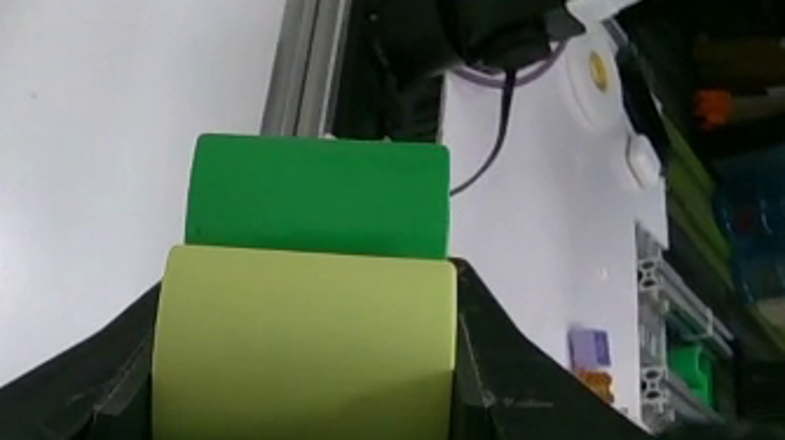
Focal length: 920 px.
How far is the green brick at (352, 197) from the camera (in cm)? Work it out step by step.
True size ≈ 3.1 cm
Edge pixels: (190, 187), (448, 203)
Size in pixels = √((448 - 190)² + (203 - 187)²) = 258 px
Distance from the camera = focal length × true size / size in pixels = 920 × 3.1 / 258 = 11.1 cm
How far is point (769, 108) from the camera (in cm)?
422.5
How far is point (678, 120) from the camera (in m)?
4.230
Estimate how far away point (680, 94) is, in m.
4.285
